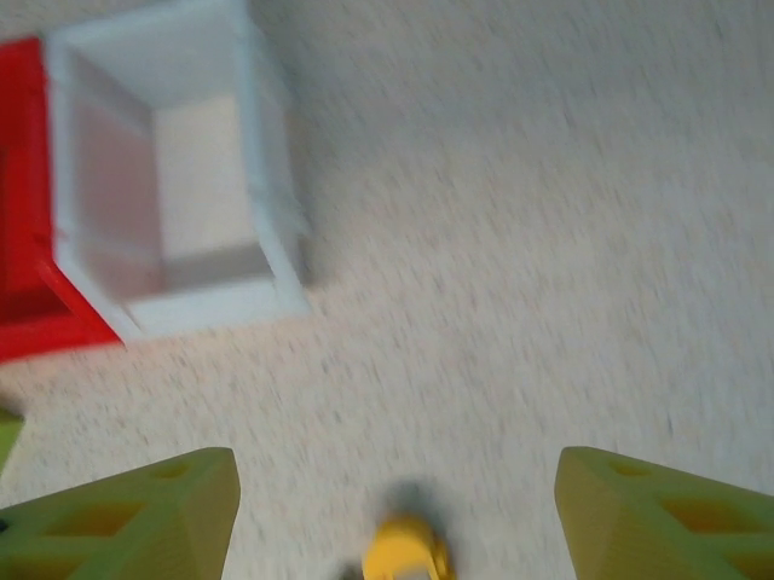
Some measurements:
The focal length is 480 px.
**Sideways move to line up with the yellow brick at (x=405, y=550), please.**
7 mm right

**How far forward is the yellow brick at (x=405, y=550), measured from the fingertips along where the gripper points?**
94 mm

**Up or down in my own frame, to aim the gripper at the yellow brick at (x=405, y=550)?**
down

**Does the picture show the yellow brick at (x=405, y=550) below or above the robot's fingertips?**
below

